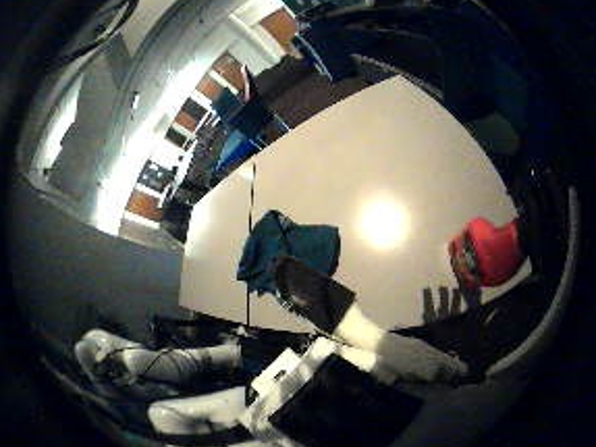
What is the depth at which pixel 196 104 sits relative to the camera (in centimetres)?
392.1

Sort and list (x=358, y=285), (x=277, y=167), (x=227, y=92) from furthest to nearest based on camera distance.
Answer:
(x=227, y=92) > (x=277, y=167) > (x=358, y=285)

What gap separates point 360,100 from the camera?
525mm

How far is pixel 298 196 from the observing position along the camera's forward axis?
0.558 meters

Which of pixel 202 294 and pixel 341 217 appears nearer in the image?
pixel 341 217

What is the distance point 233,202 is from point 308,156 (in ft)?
1.574

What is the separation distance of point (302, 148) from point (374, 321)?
0.658 m

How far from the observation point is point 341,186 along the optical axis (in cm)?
46.2

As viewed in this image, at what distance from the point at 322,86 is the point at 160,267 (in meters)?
3.944

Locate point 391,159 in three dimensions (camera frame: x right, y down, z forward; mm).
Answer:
(267, -182, 386)

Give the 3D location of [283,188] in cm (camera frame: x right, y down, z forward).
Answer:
(-5.8, -14.3, 62.2)

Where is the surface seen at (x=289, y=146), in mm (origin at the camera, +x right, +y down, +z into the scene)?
(-38, -367, 699)

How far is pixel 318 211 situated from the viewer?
1.585ft

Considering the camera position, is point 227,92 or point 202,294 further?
point 227,92

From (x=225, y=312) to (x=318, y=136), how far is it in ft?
2.792

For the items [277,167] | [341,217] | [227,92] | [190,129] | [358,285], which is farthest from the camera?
[190,129]

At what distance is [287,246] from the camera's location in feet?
1.459

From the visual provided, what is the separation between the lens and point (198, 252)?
0.922 metres

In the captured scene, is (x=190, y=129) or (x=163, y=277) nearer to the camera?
(x=163, y=277)

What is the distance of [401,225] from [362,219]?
101 mm

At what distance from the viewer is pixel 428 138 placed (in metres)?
0.327

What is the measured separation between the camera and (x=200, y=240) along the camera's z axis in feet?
3.146

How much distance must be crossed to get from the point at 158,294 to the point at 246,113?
245.1 cm
